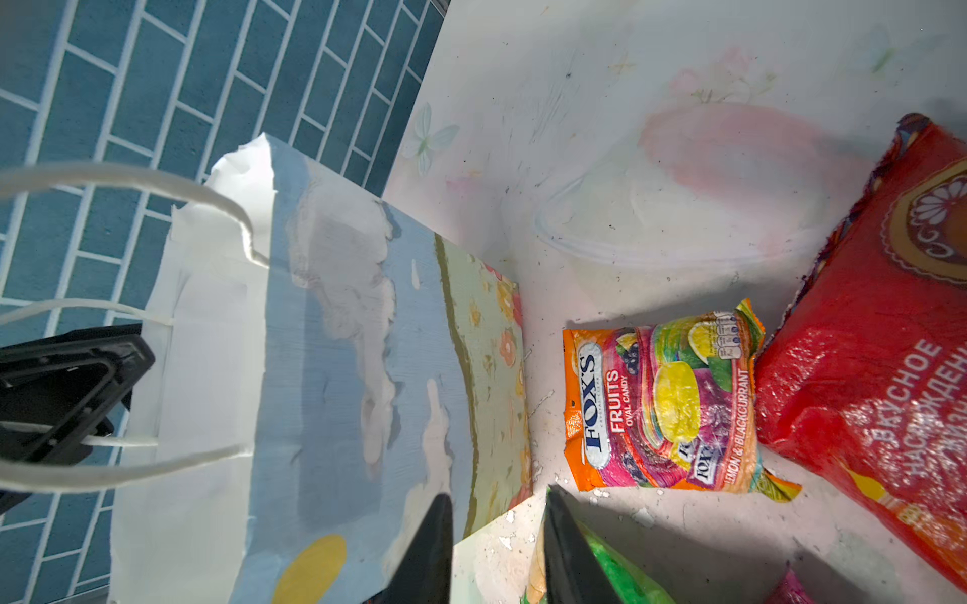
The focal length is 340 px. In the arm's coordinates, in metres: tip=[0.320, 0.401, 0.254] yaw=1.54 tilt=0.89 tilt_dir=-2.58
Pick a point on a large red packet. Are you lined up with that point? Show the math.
Large red packet: at (861, 370)
Spot straight below the gripper: (640, 443)
Offset right in the picture ≈ 0.117 m
Offset up in the picture ≈ 0.044 m
Picture right, in the arm's axes = (cos(yaw), sin(yaw)) = (cos(1.54), sin(1.54)) = (0.031, 1.000)
Picture up, in the arm's axes = (-sin(yaw), cos(yaw)) = (-1.000, 0.031)
Move = offset right × picture right + offset up × picture up = 0.117 × (0.031, 1.000) + 0.044 × (-1.000, 0.031) = (-0.040, 0.118) m
Goal = tip + move = (0.320, 0.401) + (-0.040, 0.118) = (0.280, 0.519) m
Distance to move = √((-0.040)² + 0.118²) = 0.125 m
Lined up (within 0.02 m)? 0.125 ≥ 0.02, so no
